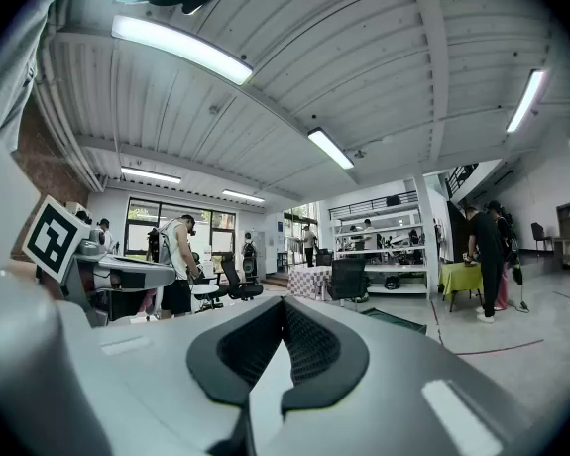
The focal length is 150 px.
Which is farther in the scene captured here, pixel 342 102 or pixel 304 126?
pixel 304 126

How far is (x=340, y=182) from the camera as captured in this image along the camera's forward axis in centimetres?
397.8

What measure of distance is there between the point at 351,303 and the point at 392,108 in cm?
338.5

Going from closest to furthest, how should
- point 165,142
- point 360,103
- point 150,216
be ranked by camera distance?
point 360,103, point 165,142, point 150,216

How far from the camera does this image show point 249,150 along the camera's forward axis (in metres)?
2.503

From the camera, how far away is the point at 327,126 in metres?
1.971

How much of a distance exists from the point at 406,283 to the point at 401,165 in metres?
2.738

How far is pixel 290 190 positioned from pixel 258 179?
3.823 ft

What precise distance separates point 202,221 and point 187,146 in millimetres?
2912

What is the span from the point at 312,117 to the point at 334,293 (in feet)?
8.303

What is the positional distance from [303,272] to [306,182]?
2502 mm

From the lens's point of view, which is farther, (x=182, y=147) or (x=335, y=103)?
(x=182, y=147)

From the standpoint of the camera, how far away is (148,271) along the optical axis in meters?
0.141

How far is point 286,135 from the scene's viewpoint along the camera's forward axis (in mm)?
2170

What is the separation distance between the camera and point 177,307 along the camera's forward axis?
1252 millimetres

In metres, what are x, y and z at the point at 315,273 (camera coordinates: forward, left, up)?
(2.306, -0.490, -0.721)

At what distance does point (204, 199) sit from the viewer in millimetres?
4430

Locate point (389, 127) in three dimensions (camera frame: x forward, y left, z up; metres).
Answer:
(1.835, -1.681, 1.610)

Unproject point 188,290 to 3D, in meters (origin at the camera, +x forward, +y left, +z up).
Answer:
(1.368, 1.024, -0.678)

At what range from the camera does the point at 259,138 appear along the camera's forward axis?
2207mm

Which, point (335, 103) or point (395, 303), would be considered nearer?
point (335, 103)

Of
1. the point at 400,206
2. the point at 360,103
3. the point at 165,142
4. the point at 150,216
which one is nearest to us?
the point at 360,103

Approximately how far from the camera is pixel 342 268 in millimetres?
1998
